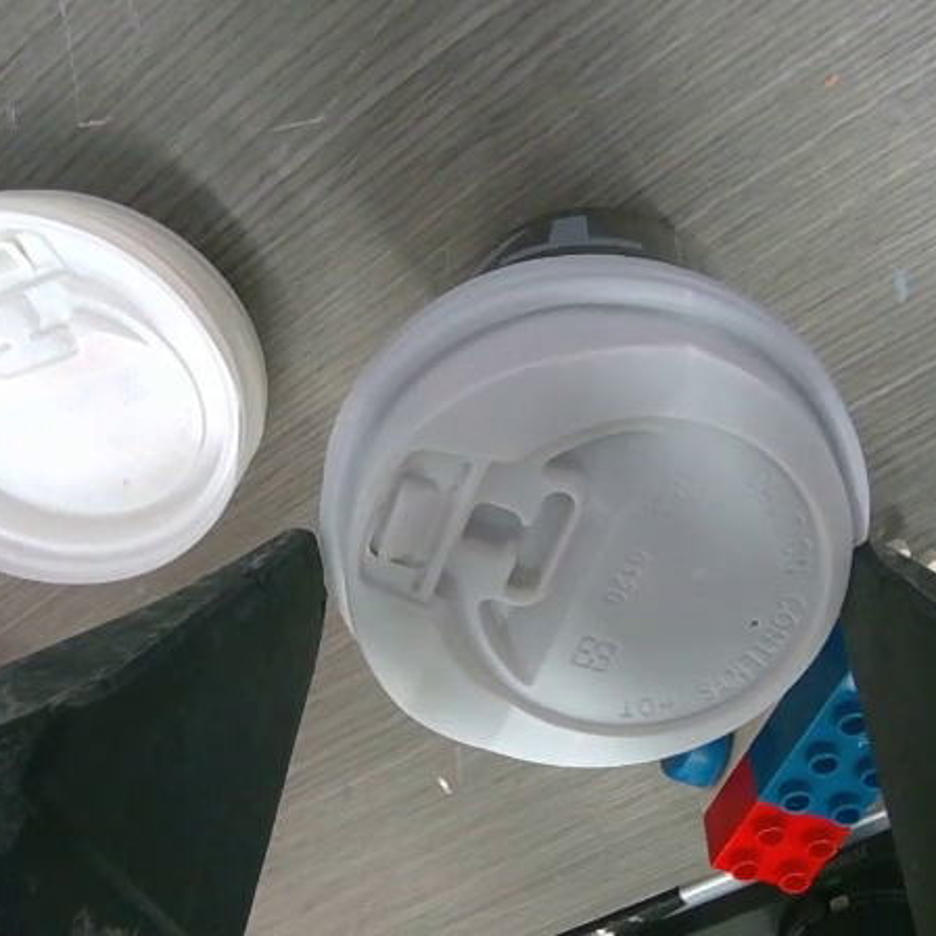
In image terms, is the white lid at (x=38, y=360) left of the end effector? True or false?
True
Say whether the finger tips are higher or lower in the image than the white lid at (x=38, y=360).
Lower
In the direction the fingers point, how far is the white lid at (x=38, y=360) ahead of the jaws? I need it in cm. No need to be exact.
7cm
